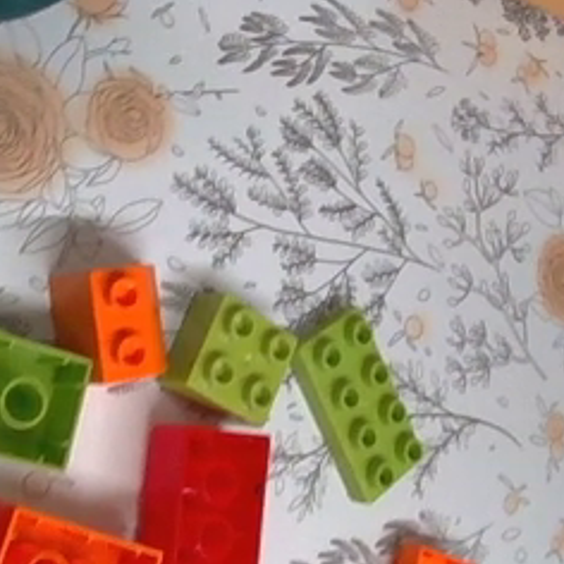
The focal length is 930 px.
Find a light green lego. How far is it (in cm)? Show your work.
Pixel: (359, 412)
Edges: (323, 328), (391, 486)
Apparent size = sqrt((391 - 323)**2 + (486 - 328)**2) = 172 px
Physical size ~ 6.2 cm
Depth = focal length * physical size / apparent size = 930 * 6.2 / 172 = 33.5 cm
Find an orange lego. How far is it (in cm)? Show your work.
Pixel: (103, 309)
Edges: (101, 271), (115, 380)
Apparent size = sqrt((115 - 101)**2 + (380 - 271)**2) = 110 px
Physical size ~ 3.0 cm
Depth = focal length * physical size / apparent size = 930 * 3.0 / 110 = 25.4 cm
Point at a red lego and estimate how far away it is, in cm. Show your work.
Pixel: (206, 476)
Edges: (139, 532), (258, 543)
Apparent size = sqrt((258 - 139)**2 + (543 - 532)**2) = 120 px
Physical size ~ 3.6 cm
Depth = focal length * physical size / apparent size = 930 * 3.6 / 120 = 27.9 cm
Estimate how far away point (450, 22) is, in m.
0.376
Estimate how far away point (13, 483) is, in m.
0.265
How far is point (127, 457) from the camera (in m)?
0.285
